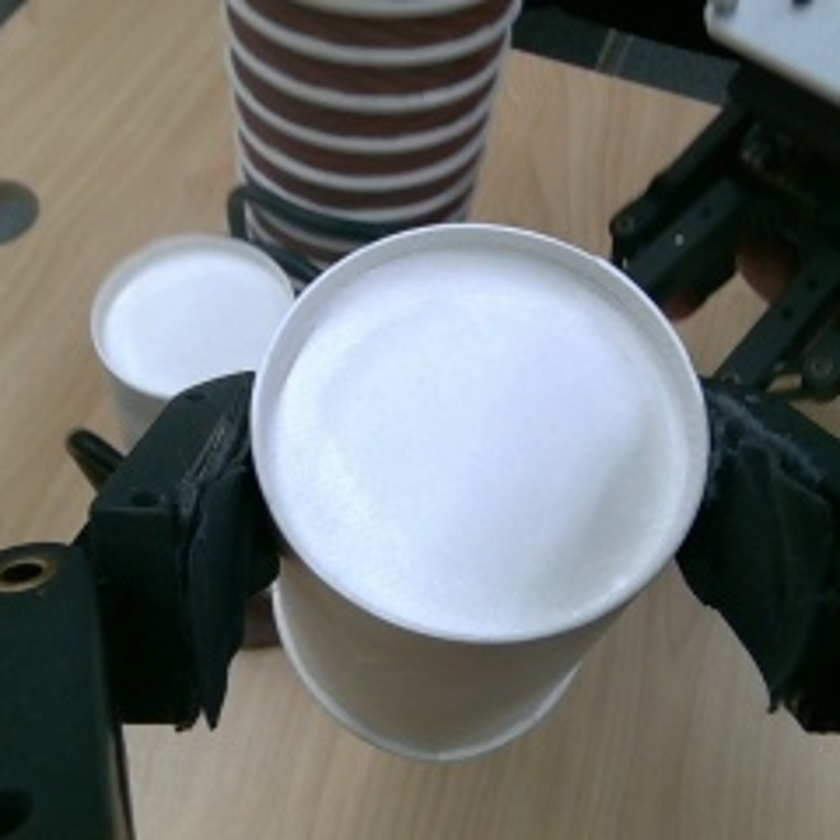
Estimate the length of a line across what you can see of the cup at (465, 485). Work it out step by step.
Physical size ≈ 5.0 cm
Opposite edges: (277, 338), (621, 608)
Size in the image = √((621 − 277)² + (608 − 338)²) = 437 px
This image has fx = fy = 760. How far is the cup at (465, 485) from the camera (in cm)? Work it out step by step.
Depth = focal length × physical size / size in the image = 760 × 5.0 / 437 = 8.7 cm
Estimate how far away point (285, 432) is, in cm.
9.0
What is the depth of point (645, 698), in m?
0.302
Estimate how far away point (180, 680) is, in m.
0.075
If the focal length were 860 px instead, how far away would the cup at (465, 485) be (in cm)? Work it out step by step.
Depth = focal length × physical size / size in the image = 860 × 5.0 / 437 = 9.8 cm
